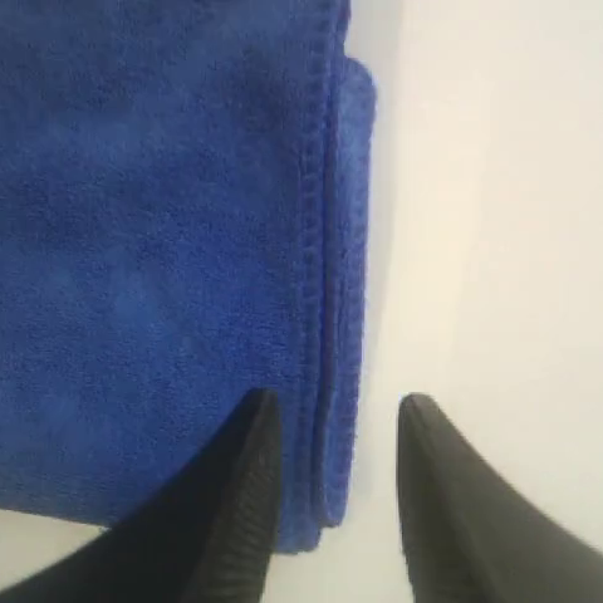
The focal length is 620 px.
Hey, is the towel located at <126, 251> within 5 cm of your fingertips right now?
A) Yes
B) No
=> B
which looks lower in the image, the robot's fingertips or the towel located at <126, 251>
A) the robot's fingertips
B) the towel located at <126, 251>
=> A
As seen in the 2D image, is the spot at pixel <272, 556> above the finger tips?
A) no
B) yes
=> A
